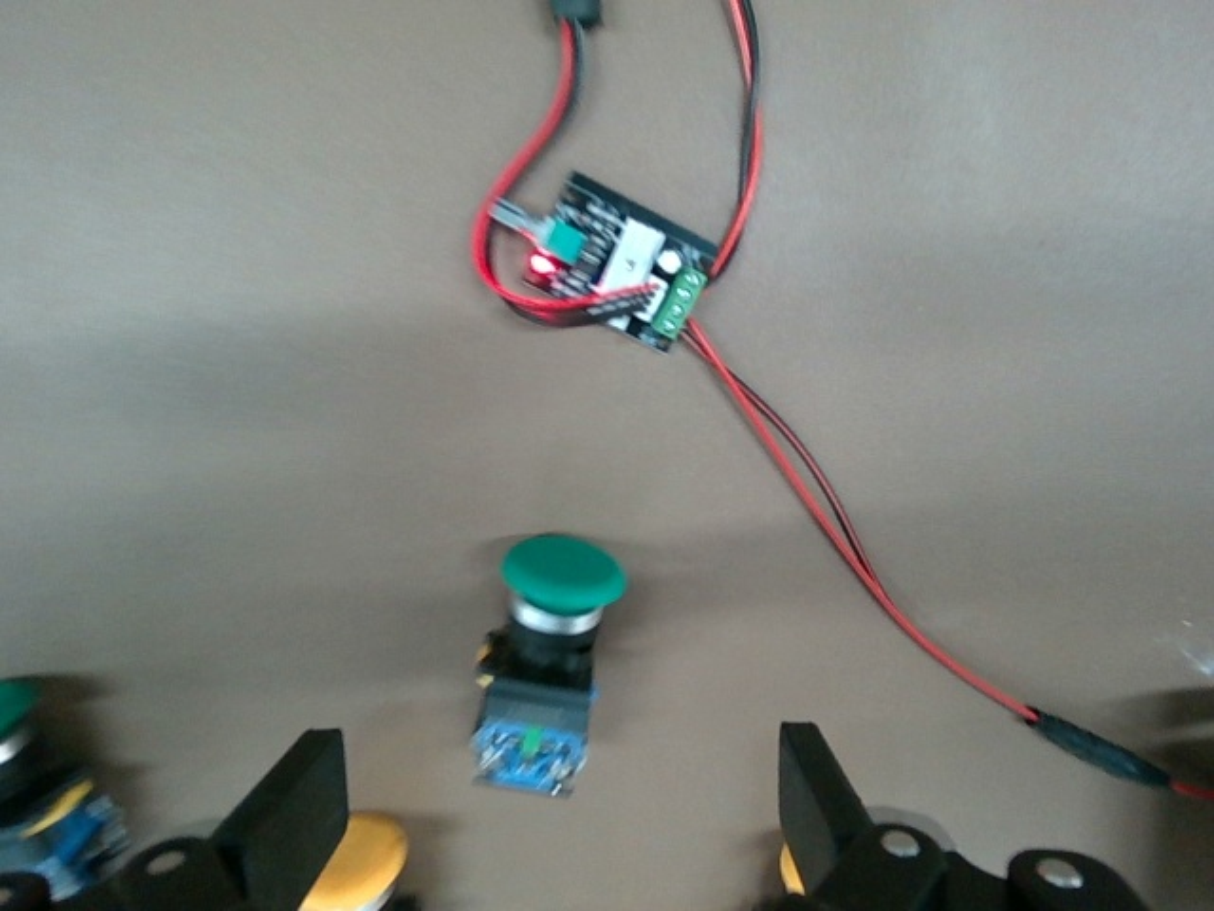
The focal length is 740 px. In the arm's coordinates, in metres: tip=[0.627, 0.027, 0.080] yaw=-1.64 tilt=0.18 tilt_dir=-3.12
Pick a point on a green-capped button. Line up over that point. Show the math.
Green-capped button: at (558, 574)
Spot straight below the gripper: (575, 618)
Error right in the picture ≈ -0.005 m
Error up in the picture ≈ 0.012 m
Picture right, in the arm's axes = (cos(yaw), sin(yaw)) = (cos(-1.64), sin(-1.64)) = (-0.069, -0.998)
Picture up, in the arm's axes = (-sin(yaw), cos(yaw)) = (0.998, -0.069)
Move = error right × picture right + error up × picture up = -0.005 × (-0.069, -0.998) + 0.012 × (0.998, -0.069) = (0.012, 0.004) m
Goal = tip + move = (0.627, 0.027) + (0.012, 0.004) = (0.639, 0.031) m
Distance to move = √(0.012² + 0.004²) = 0.013 m
Lined up before moving (within 0.02 m)? 0.013 < 0.02, so yes
